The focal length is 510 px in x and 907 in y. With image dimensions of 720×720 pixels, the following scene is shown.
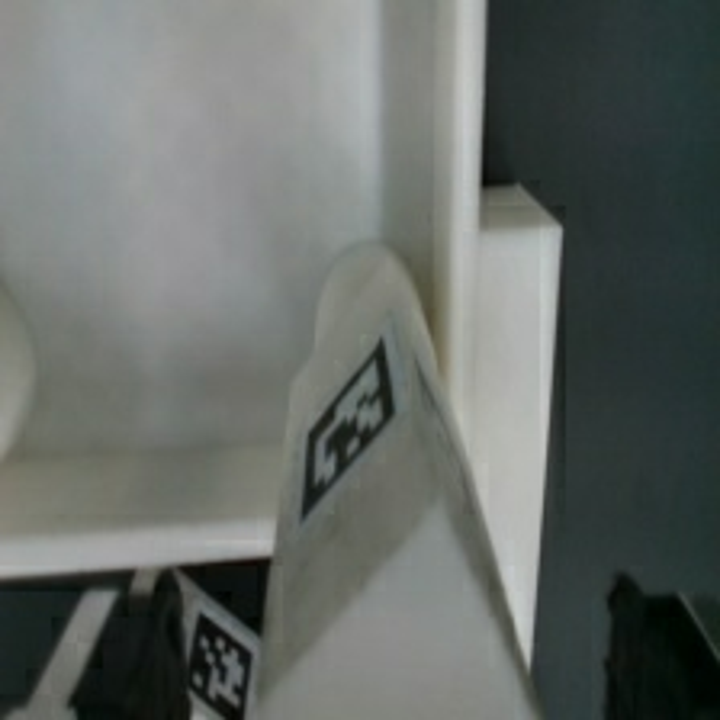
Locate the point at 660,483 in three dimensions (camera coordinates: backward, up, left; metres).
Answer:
(-0.176, -0.025, -0.102)

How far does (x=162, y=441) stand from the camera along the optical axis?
15.7cm

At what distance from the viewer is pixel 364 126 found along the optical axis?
0.14 m

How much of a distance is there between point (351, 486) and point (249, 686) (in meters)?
0.10

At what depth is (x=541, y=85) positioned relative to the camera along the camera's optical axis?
0.15 metres

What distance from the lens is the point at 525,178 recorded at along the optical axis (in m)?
0.15

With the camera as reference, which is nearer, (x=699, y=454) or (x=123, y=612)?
(x=123, y=612)

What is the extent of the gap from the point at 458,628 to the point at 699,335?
0.461 feet

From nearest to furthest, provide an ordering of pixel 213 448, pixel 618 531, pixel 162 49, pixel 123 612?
pixel 123 612
pixel 162 49
pixel 213 448
pixel 618 531

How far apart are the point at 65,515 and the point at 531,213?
0.14 meters

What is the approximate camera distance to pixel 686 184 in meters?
0.15

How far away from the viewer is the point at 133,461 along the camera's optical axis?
6.09 inches

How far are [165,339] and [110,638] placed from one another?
0.278 feet

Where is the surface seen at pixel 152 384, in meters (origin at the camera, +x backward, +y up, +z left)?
(-0.153, -0.005, 0.064)

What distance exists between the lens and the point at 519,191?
0.15 metres

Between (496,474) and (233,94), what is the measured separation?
0.298 ft

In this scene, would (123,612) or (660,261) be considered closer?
(123,612)

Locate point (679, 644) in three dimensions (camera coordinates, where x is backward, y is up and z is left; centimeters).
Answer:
(-7.0, -2.3, -4.3)

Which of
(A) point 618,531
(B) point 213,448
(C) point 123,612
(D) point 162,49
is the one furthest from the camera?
(A) point 618,531

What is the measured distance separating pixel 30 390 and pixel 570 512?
17.3cm

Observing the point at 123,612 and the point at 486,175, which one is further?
the point at 486,175

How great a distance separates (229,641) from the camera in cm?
17.0

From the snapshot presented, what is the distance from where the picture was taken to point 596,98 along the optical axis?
5.83 inches
